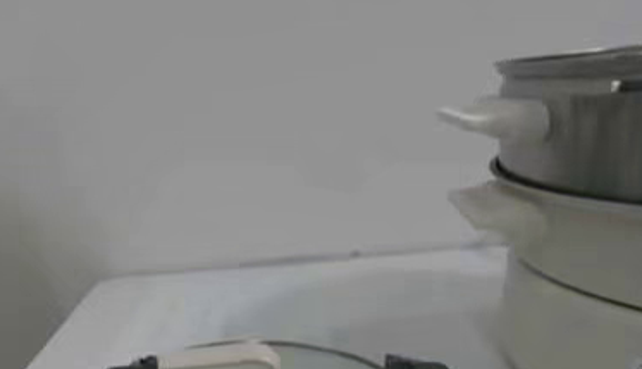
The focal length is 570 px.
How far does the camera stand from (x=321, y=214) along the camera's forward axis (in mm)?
700

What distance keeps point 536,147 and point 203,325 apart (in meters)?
0.338

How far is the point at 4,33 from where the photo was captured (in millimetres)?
624

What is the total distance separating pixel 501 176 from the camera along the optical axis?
1.283 ft

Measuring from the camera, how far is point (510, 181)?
1.234ft

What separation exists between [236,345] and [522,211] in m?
0.191

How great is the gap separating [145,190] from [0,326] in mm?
278

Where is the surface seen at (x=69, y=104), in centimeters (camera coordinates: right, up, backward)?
(-29.8, 9.6, -64.6)

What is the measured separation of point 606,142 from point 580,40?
424 mm

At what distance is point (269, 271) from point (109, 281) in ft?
0.658

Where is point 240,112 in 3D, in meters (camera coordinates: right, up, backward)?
(-0.097, 0.083, -0.668)

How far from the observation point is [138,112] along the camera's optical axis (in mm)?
656

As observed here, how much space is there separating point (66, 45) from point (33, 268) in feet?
0.921

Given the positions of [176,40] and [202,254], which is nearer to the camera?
[176,40]

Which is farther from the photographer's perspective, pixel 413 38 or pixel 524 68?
pixel 413 38

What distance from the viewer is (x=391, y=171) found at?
698 millimetres

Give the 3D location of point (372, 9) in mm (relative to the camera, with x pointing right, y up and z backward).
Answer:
(54, 192, -659)

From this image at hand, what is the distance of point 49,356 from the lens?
1.578ft

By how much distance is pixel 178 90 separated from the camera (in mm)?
656

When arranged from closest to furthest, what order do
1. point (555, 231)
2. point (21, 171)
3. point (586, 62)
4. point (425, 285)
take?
1. point (586, 62)
2. point (555, 231)
3. point (425, 285)
4. point (21, 171)

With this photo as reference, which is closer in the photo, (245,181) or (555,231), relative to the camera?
(555,231)

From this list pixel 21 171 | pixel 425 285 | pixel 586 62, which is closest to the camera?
pixel 586 62

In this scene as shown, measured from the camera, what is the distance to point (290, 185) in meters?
0.690
